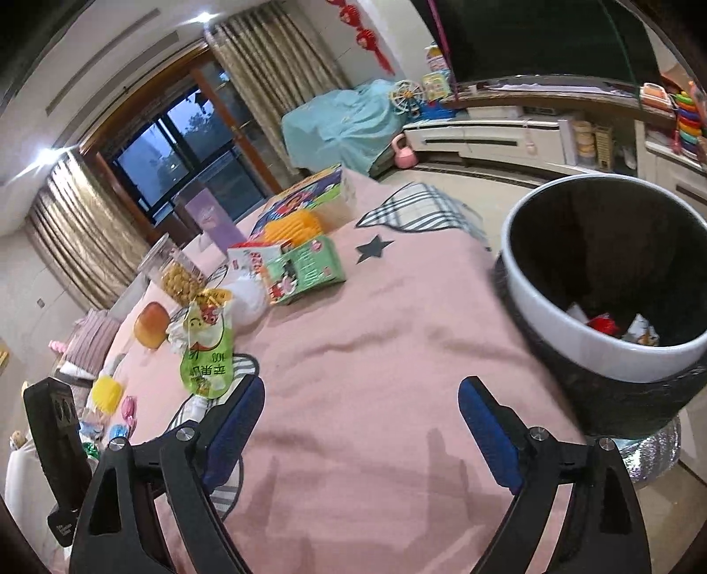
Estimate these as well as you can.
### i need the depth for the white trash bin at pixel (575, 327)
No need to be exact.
10 centimeters

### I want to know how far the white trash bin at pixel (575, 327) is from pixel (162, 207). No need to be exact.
434 centimeters

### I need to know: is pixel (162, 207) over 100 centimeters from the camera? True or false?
true

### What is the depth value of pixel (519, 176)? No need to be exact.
110 centimeters

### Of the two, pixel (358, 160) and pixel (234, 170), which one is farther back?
pixel (234, 170)

